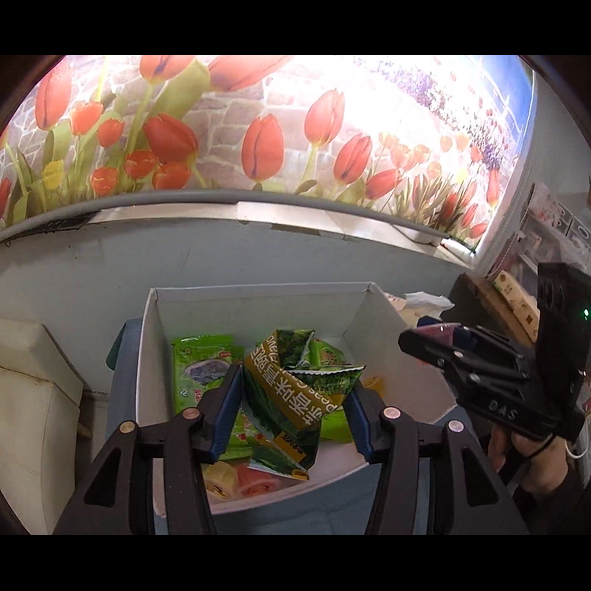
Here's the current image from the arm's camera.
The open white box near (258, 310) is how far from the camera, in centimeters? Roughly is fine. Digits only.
27
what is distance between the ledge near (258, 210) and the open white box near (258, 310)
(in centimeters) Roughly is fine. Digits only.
22
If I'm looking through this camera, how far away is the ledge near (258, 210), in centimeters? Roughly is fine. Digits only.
39
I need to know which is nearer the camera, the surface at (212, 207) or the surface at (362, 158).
surface at (362, 158)
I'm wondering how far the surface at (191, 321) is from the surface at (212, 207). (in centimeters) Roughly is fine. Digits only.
23
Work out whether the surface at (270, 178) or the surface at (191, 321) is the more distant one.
surface at (270, 178)
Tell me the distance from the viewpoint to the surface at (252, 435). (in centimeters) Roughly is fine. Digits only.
22
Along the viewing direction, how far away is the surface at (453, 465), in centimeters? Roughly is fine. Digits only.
4
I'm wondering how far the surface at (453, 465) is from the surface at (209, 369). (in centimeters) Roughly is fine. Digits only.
25
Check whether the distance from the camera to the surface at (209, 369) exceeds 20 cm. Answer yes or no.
yes
